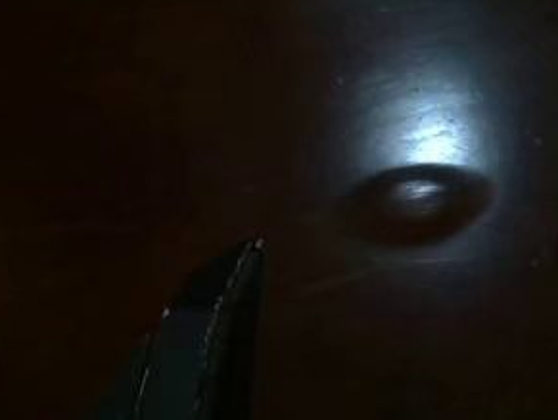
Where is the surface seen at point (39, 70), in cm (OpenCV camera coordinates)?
(-9.8, -5.8, 32.8)

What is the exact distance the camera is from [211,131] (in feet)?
0.934

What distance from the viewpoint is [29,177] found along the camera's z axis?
0.282m

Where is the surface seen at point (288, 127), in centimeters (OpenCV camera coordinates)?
(0.4, -3.0, 28.0)

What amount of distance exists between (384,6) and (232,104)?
3.36 inches

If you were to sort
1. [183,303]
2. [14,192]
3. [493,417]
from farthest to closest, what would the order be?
[14,192]
[493,417]
[183,303]

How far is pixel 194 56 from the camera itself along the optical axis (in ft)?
1.049

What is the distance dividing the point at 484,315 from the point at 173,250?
0.097 metres

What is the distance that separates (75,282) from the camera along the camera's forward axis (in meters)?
0.245

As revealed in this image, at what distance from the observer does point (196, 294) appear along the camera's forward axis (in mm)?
94

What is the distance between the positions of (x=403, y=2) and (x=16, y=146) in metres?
0.167

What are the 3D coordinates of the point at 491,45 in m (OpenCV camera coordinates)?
(0.084, -0.065, 0.297)

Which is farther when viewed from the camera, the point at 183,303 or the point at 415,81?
the point at 415,81

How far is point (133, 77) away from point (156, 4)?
0.054 m

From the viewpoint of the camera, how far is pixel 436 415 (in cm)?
19.3

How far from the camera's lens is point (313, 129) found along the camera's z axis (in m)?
0.278

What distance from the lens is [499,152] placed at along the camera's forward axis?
0.256 meters

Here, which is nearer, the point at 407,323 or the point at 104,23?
the point at 407,323

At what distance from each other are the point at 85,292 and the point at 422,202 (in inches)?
4.21

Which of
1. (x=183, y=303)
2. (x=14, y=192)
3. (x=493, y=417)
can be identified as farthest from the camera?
(x=14, y=192)

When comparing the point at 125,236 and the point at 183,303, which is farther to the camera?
the point at 125,236

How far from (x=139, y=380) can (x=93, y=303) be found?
162mm

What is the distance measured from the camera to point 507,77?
282 millimetres
